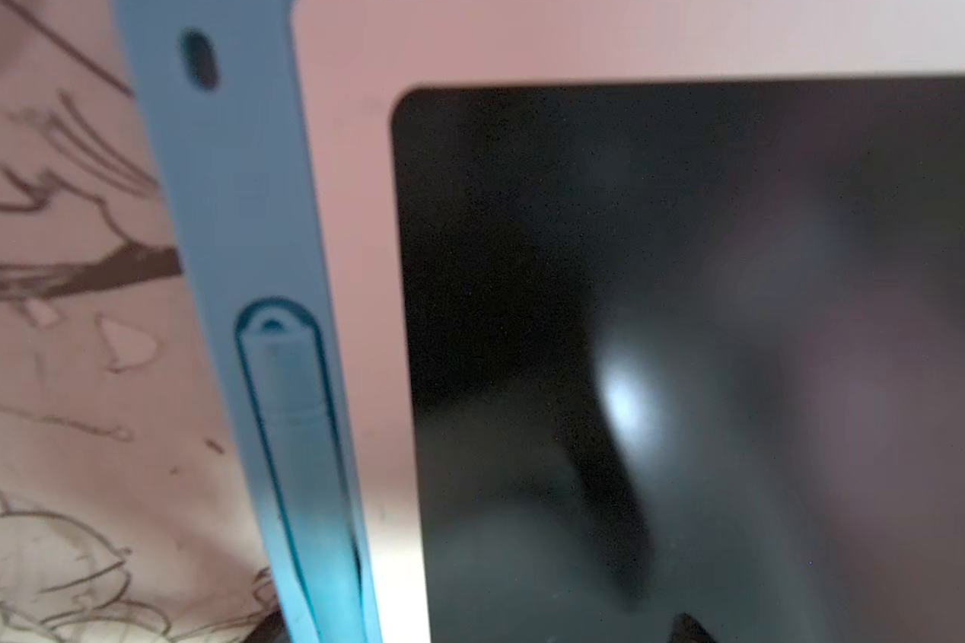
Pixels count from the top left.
Q: If you faced the camera, which of your ears, left or right, would be farther from the drawing tablet at x=714, y=280?
A: right
Q: After flipping this image so top swaps with bottom, is the stylus at x=277, y=334 on the right or left?
A: left
Q: Seen from the camera, is the motion right or left when the hand shifts sideways from where the stylus at x=277, y=334 is to where the drawing tablet at x=714, y=280 is?
A: right
